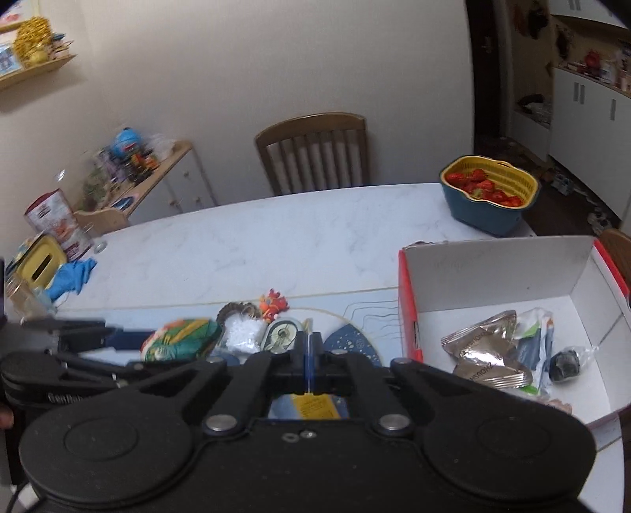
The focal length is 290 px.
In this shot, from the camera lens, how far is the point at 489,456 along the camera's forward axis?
0.040 meters

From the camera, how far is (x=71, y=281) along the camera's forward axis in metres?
0.587

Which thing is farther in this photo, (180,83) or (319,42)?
(180,83)

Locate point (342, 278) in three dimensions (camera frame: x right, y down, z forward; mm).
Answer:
(50, 14, 442)

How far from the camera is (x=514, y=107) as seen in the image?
6.817ft

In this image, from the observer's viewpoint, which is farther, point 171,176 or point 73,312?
point 171,176

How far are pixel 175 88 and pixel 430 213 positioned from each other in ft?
3.912

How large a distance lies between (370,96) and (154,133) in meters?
1.010

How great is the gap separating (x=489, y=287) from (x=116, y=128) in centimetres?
156.9

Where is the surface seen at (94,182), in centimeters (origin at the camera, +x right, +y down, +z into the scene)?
(-82.7, -33.2, 87.3)

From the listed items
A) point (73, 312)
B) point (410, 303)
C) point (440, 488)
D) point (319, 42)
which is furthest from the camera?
point (319, 42)

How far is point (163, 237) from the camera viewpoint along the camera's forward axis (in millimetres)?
659

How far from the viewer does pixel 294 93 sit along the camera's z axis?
41.90 inches

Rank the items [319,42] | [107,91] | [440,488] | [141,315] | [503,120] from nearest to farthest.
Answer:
[440,488] → [141,315] → [319,42] → [107,91] → [503,120]

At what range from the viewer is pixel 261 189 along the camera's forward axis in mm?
1387

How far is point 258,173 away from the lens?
1.325 metres

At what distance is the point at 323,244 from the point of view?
1.677ft

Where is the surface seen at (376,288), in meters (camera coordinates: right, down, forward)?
(0.096, 0.028, 0.414)

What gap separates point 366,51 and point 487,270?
106.8 cm

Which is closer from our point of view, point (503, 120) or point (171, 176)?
point (171, 176)

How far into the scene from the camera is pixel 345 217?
0.556 metres

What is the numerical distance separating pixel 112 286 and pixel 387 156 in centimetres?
118.7

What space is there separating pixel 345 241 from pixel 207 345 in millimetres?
341
